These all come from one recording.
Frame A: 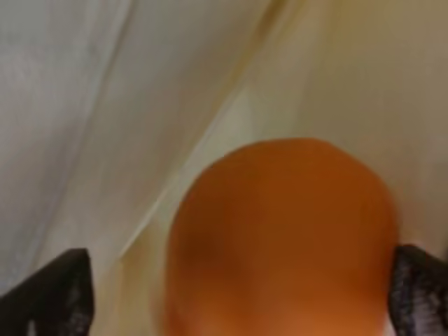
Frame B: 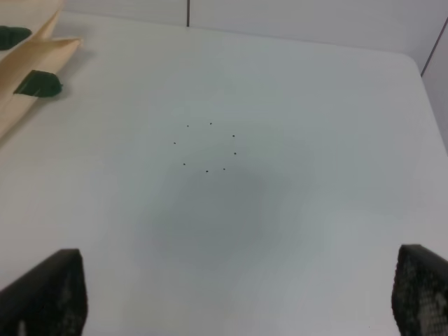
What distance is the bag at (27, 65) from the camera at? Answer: 56.1 cm
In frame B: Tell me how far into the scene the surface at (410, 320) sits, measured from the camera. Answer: 11.1 cm
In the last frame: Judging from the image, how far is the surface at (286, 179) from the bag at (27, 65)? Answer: 36.7 cm
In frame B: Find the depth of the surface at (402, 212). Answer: 47.4 cm
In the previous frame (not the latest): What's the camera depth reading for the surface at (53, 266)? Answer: 10.4 cm
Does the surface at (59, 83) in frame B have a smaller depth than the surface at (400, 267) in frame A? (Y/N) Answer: N
